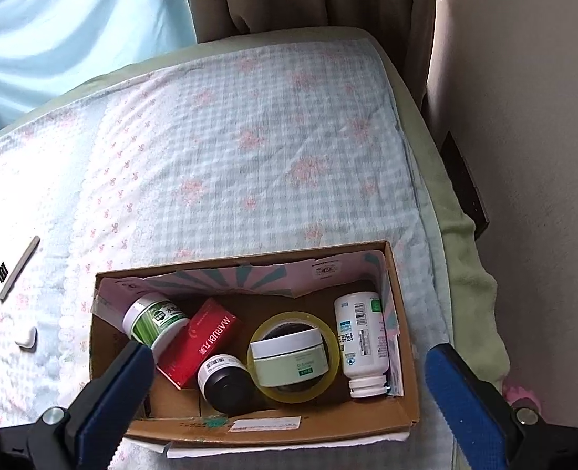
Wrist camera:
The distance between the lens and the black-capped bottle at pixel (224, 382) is 292 mm.
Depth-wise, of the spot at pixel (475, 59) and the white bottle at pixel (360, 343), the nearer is the white bottle at pixel (360, 343).
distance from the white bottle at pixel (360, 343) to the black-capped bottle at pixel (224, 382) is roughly 141 mm
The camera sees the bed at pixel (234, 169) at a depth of 463 mm.
